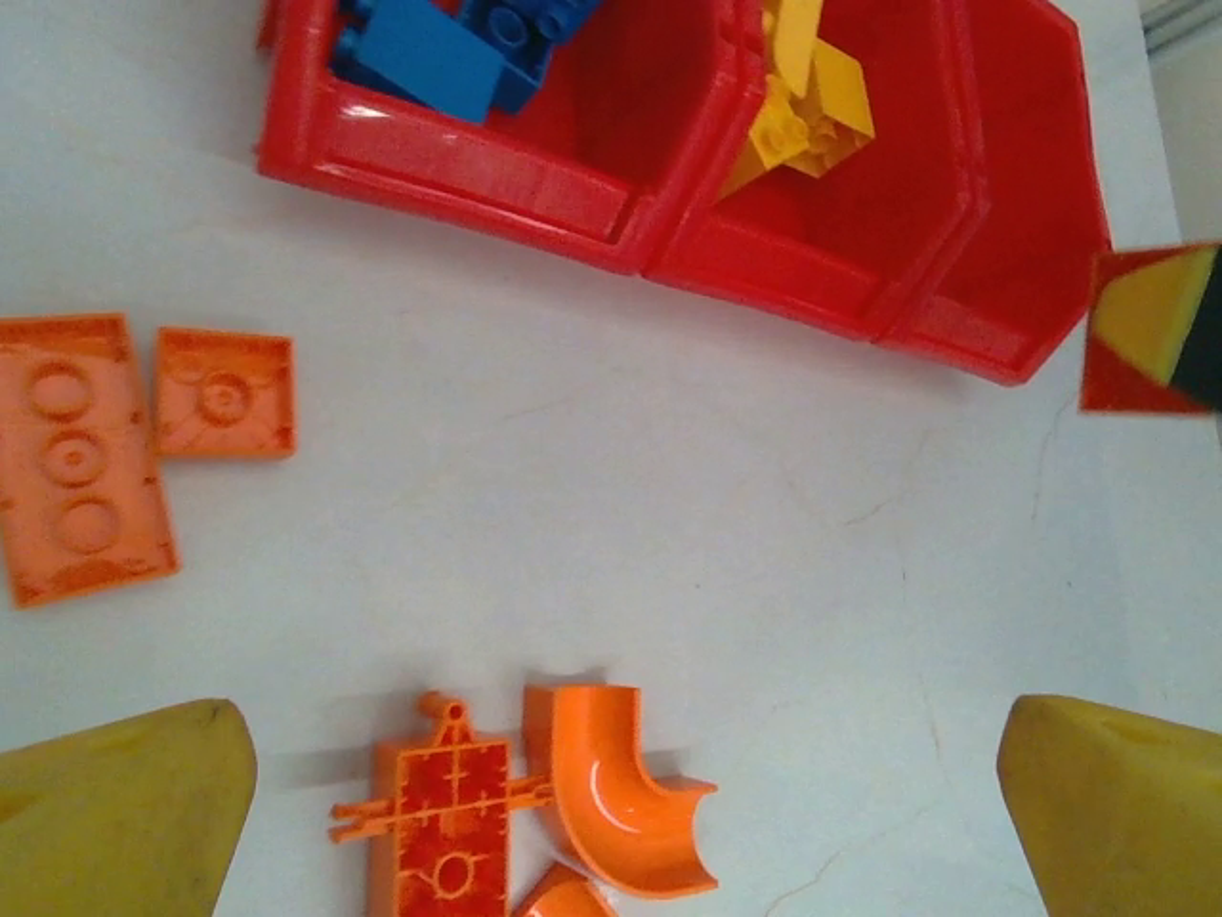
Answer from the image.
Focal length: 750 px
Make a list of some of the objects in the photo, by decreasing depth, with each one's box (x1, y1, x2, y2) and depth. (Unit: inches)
1. red plastic bin: [884, 0, 1109, 384], 14.8 in
2. red plastic bin: [647, 0, 987, 338], 12.7 in
3. blue toy brick: [458, 0, 554, 115], 9.8 in
4. orange curved toy piece: [523, 686, 718, 900], 9.2 in
5. blue toy brick: [334, 0, 504, 124], 8.2 in
6. orange square toy brick: [157, 329, 296, 458], 7.5 in
7. orange square toy brick: [0, 315, 179, 608], 6.8 in

